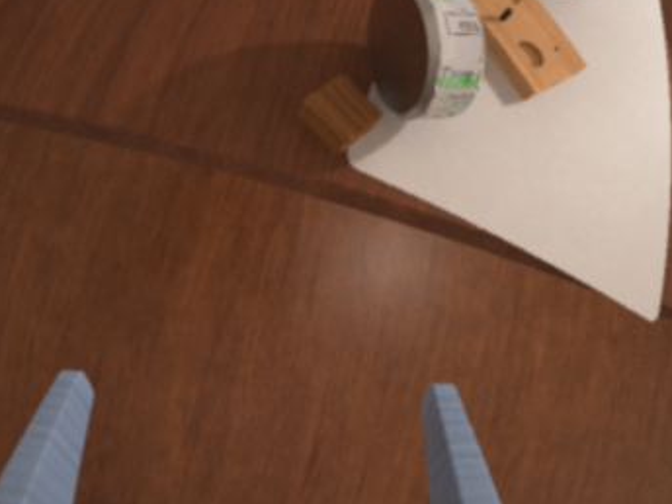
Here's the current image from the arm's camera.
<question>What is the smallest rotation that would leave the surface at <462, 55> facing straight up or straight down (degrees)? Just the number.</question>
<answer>39</answer>
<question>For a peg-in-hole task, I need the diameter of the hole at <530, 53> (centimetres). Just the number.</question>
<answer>2.4</answer>
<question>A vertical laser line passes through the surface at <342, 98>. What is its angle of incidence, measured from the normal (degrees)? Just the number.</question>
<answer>0</answer>
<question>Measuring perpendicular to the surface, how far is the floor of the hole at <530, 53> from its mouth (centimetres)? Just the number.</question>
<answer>0.6</answer>
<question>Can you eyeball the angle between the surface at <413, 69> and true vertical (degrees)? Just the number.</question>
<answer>0</answer>
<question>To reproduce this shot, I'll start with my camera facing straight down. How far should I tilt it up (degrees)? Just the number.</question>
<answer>18</answer>
